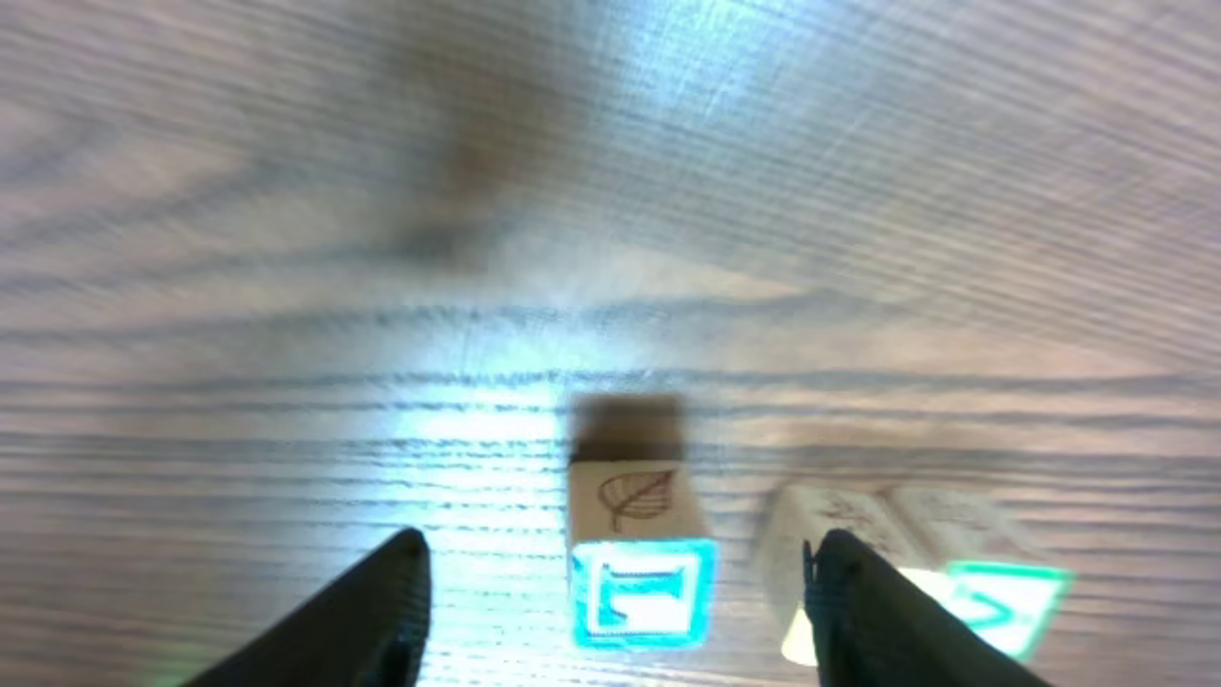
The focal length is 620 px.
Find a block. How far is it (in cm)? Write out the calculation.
Pixel: (641, 546)
Edges: (643, 460), (643, 647)
Span in the image = 647 − 460 = 187 px
Real span ≈ 4.2 cm
Distance from the camera = focal length × real span ÷ span in the image = 620 × 4.2 ÷ 187 = 13.9 cm
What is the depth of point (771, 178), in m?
0.132
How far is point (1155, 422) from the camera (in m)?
0.167
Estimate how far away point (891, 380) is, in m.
0.154
